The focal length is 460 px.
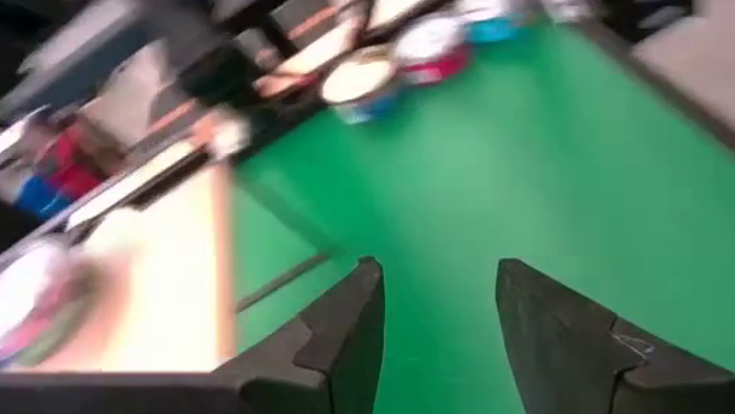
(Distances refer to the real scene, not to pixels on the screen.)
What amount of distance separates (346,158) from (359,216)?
0.287 ft

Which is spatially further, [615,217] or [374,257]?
[374,257]

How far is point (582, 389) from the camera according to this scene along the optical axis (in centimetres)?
6.5

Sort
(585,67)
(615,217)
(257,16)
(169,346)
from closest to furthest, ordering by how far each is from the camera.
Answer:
(169,346) → (615,217) → (585,67) → (257,16)

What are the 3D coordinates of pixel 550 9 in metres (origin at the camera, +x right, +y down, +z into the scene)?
(0.194, -0.210, 0.467)

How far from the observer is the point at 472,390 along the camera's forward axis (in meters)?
0.304

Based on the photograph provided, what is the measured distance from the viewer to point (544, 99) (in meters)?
0.411

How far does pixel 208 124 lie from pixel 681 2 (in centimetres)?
67.5

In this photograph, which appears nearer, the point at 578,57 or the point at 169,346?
the point at 169,346

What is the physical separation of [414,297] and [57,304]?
0.800 ft

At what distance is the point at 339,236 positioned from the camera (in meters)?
0.451

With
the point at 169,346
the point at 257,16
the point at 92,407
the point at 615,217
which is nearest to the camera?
the point at 92,407

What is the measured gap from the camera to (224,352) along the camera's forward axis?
0.789ft

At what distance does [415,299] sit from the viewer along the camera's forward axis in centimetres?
36.5

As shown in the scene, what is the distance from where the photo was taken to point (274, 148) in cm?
59.6

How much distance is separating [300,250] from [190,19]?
0.286 meters

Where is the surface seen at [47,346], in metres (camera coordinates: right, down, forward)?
(-0.201, 0.088, 0.302)

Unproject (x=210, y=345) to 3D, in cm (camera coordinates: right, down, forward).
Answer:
(-8.1, 7.2, 24.6)

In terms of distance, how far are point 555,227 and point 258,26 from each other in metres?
0.702

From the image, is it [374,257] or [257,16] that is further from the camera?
[257,16]

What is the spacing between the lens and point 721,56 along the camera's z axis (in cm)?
122.2

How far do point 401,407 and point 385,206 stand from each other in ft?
0.600

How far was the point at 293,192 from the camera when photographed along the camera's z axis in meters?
0.526
